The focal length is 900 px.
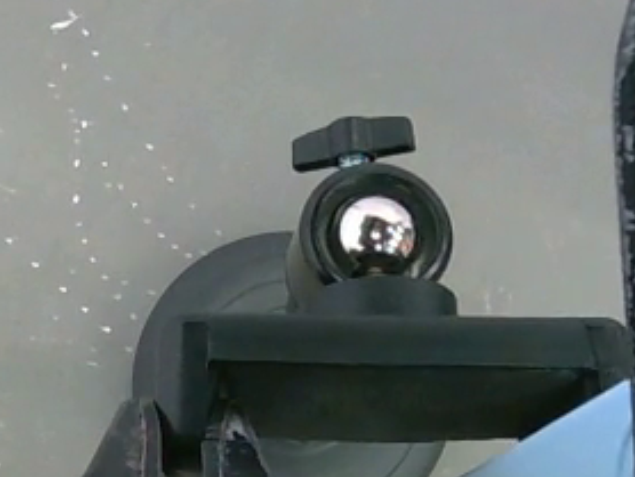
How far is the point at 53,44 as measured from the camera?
0.374m

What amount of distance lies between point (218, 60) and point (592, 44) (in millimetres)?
153

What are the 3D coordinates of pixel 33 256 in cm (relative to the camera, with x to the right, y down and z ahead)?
(-11.1, 0.7, 33.9)

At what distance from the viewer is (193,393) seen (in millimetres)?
129

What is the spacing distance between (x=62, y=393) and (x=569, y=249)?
0.199 metres

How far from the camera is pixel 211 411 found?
0.131 meters

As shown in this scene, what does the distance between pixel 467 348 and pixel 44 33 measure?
29.4cm

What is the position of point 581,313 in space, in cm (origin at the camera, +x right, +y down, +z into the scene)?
(9.7, 2.9, 34.7)

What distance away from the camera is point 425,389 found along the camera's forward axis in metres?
0.142

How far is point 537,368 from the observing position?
0.138m

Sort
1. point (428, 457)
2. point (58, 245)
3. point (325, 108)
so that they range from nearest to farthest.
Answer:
point (428, 457) → point (58, 245) → point (325, 108)

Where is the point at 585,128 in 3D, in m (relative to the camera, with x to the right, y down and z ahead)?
(0.104, -0.042, 0.375)

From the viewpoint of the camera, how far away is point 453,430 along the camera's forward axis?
15.4 centimetres

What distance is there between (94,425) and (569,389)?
0.217 meters

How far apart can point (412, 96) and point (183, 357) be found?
10.31 inches

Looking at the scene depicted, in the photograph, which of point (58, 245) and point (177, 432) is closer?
point (177, 432)

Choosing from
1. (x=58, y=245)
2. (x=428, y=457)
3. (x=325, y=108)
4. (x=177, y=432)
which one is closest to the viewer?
(x=177, y=432)

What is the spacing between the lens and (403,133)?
17.5 centimetres

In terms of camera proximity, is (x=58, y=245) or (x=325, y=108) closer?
(x=58, y=245)

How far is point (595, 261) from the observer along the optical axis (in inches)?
13.98

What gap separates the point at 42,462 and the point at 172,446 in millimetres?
211

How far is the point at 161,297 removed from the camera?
1.088 feet

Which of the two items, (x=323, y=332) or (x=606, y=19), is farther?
(x=606, y=19)
